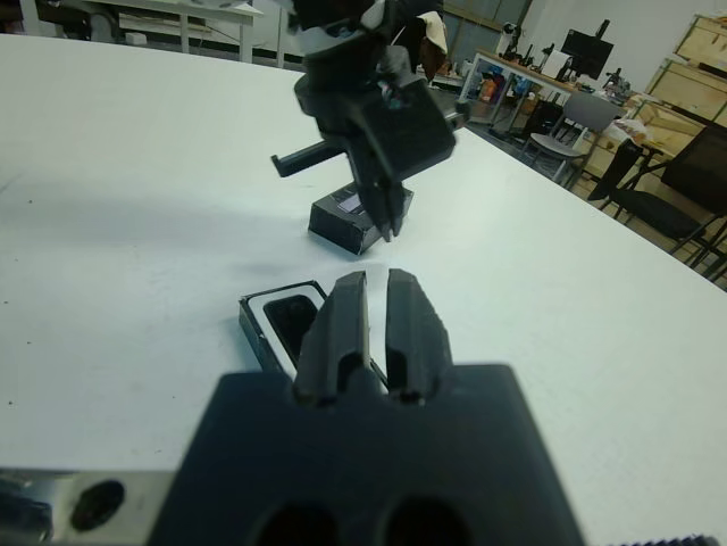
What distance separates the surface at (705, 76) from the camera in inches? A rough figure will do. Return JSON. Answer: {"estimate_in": 96}
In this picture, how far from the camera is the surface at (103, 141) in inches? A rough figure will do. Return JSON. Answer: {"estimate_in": 13}
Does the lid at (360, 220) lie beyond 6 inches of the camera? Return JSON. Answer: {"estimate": true}
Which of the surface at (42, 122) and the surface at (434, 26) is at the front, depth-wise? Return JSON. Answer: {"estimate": "surface at (42, 122)"}
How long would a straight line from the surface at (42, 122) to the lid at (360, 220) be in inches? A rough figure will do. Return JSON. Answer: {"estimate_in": 13}
